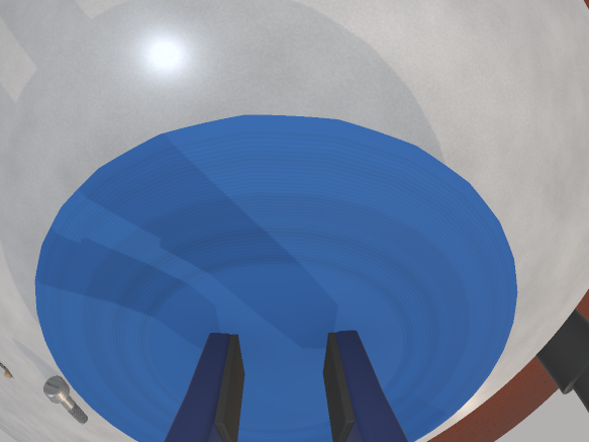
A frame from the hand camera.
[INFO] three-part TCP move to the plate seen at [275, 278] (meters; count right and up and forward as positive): -0.003, 0.030, 0.005
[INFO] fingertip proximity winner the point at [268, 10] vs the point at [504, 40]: point at [268, 10]
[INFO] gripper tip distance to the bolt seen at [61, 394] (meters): 0.157
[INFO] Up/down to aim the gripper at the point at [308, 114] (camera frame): up
